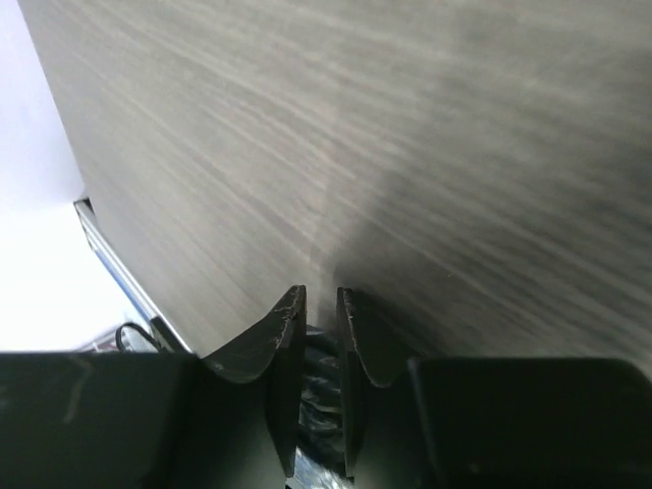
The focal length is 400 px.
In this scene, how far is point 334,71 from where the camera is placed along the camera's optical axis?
108 mm

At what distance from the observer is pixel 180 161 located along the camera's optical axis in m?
0.210

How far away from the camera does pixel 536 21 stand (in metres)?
0.070

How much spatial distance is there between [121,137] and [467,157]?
24.6cm

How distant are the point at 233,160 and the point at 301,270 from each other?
2.15 inches

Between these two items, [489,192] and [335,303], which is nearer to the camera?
[489,192]

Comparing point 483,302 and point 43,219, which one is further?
point 43,219

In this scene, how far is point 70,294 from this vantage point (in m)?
0.595

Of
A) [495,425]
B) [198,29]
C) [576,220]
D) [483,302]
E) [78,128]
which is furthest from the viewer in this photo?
[78,128]

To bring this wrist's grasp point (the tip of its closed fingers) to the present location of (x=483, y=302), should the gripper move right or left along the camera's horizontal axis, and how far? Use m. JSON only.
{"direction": "right", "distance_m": 0.044}

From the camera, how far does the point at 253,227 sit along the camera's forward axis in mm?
183

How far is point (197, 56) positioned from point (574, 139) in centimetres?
13.7

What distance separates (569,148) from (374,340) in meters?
0.055

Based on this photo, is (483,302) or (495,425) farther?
(483,302)

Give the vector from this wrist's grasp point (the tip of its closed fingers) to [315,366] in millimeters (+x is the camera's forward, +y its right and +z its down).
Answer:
(18, -2, 33)

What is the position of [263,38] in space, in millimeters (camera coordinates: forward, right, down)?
(122, -20, -64)

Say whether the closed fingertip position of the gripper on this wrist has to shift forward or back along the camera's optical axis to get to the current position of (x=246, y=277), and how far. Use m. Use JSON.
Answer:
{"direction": "forward", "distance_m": 0.064}

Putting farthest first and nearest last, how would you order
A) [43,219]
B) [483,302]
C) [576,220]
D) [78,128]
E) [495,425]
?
1. [43,219]
2. [78,128]
3. [483,302]
4. [576,220]
5. [495,425]

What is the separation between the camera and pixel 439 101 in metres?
0.090

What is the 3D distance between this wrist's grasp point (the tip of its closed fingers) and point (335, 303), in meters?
0.013

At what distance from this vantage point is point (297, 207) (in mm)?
149

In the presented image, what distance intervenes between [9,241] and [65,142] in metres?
0.149

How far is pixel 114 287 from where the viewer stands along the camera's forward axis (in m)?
0.565

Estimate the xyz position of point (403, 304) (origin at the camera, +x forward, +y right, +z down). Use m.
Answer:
(0.130, 0.025, 0.019)

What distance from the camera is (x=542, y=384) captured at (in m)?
0.033

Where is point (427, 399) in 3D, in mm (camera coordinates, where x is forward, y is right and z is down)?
(33, 8, 13)
